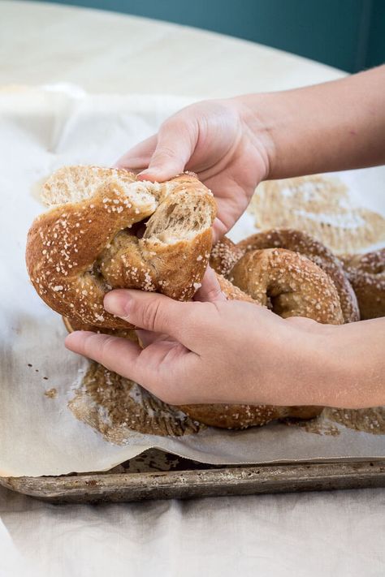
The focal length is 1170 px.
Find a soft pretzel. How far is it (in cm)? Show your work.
Position in the image: (112, 243)
Edge pixels: (26, 260), (213, 218)
Span in the image = √((213 − 26)² + (260 − 218)²) = 192 px
Actual span ≈ 13.0 cm
Depth = focal length × actual span / span in the image = 1170 × 13.0 / 192 = 79.2 cm
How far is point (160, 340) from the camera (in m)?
0.847
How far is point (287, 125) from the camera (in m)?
1.005
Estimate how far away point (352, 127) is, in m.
1.002
